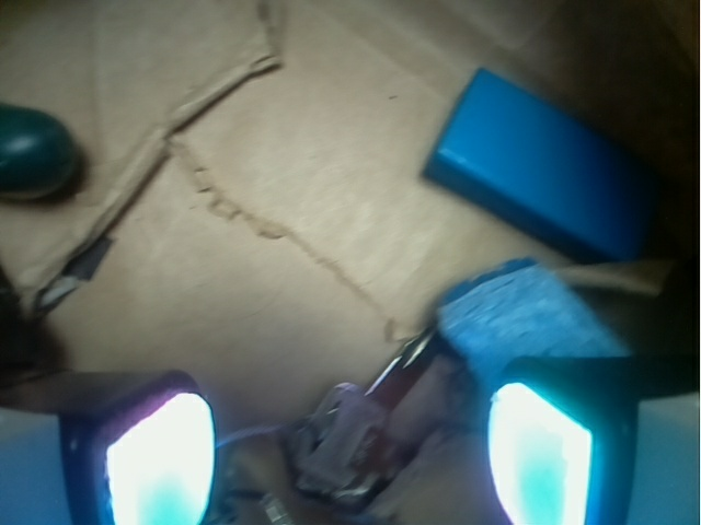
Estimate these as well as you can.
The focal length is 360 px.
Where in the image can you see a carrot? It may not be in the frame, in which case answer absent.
absent
Where along the depth axis is the blue sponge at <526, 312>, counting from the camera? A rough figure will do. Don't use digits. It may not be in the frame, in which case answer absent.
Eighty-four millimetres
Determine the distance from the spot at pixel <612, 131> to the spot at pixel <469, 291>. A rough figure will do. Don't use digits.
Seventy-four millimetres
